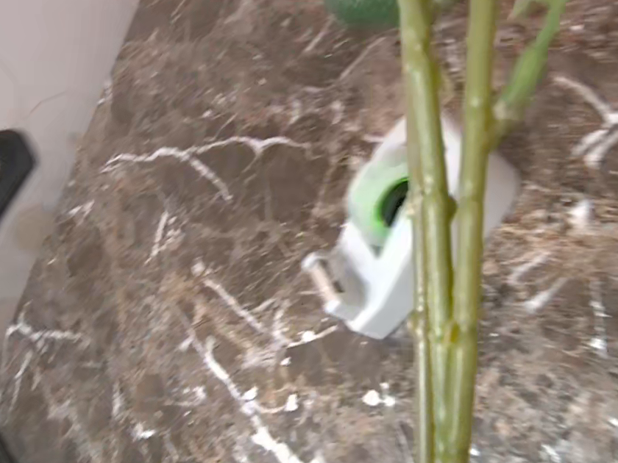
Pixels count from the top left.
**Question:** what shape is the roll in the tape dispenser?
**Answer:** It's a round ring with a hole in the middle.

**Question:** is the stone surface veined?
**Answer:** Yes, with pale veins.

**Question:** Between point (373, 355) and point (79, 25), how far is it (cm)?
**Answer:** Approximately 59 cm

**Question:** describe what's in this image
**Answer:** Green plant stems run in front of a white tape dispenser with a greenish roll, on a brown marbled surface with white veins.

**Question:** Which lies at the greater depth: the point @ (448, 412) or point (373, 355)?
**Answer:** Point (373, 355)

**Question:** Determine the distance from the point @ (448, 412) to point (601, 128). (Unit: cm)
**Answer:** Approximately 20 cm

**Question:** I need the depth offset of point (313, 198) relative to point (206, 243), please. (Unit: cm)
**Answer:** Approximately -8 cm

